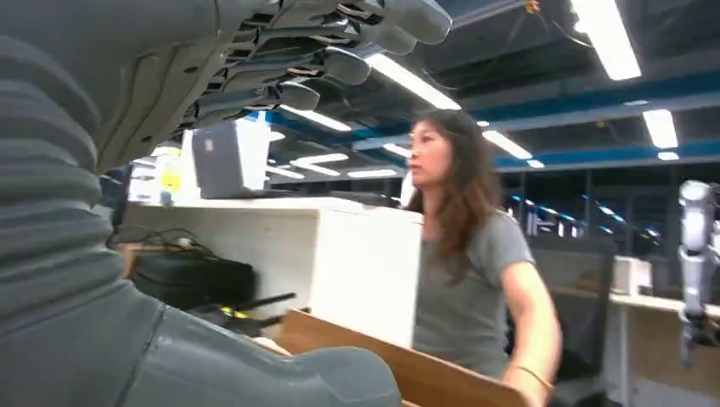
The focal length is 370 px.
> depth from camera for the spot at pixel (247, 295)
approximately 907 millimetres
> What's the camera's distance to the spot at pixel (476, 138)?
approximately 877 millimetres
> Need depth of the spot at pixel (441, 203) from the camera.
approximately 872 millimetres
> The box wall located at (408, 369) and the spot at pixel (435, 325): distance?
approximately 688 millimetres
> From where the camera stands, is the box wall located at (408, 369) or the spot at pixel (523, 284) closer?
the box wall located at (408, 369)
